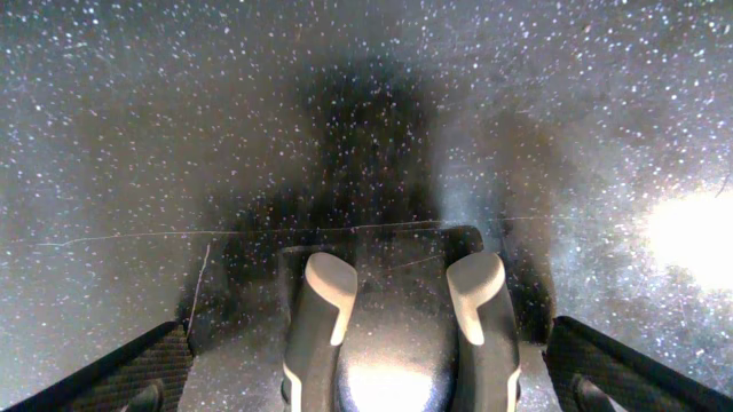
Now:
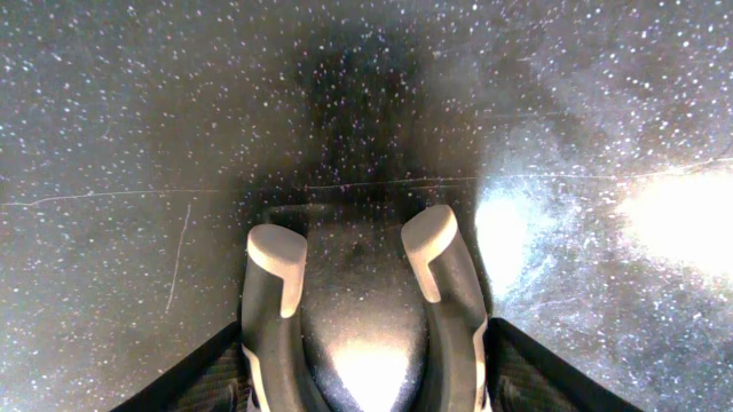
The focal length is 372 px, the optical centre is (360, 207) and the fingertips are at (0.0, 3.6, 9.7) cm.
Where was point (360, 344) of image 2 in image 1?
[368, 377]
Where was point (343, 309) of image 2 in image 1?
[352, 343]
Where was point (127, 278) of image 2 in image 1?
[148, 314]
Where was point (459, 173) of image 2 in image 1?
[463, 216]
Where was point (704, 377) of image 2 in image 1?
out of view
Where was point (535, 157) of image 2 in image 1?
[535, 200]
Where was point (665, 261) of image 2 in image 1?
[666, 298]
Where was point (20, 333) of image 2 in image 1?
[44, 365]
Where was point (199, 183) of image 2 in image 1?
[219, 225]
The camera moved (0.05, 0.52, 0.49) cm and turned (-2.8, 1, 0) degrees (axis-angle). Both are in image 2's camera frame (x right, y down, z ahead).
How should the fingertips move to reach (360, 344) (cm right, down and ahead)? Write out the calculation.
In image 1: (368, 377)
Lens distortion: small, but the parallax is too slight for a reliable depth
Depth ≈ 9.3 cm
Right of the camera = (x - centre x) * depth / focal length = (360 - 360) * 9.3 / 372 = 0.0 cm
Down from the camera = (y - centre y) * depth / focal length = (344 - 207) * 9.3 / 372 = 3.4 cm
Offset = (right, down, depth) - fingertips = (0.0, 3.4, 9.3) - (0.0, 3.6, 9.7) = (0.0, -0.2, -0.4) cm
Between the fingers? yes
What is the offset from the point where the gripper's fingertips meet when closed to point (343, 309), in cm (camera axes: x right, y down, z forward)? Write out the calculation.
In image 1: (352, 343)
Lens distortion: small
Without the rotation = (352, 343) rotated by (2.8, -1, 0) degrees = (346, 323)
Parallax in y = 323 - 309 = 14 px
Pixels from centre = 323 - 207 = 116 px
Depth = (focal length * move down - pixels from centre * move ahead) / parallax = (372 * 0.52 - 116 * 0.49) / 14 = (193.44 - 56.84) / 14 = 136.6 / 14 = 9.8 cm
Right of the camera = (x - centre x) * depth / focal length = (343 - 360) * 9.8 / 372 = -0.4 cm
Down from the camera = (y - centre y) * depth / focal length = (309 - 207) * 9.8 / 372 = 2.7 cm
Offset = (right, down, depth) - fingertips = (-0.4, 2.7, 9.8) - (0.0, 3.6, 9.7) = (-0.4, -0.9, 0.1) cm
Between the fingers? yes
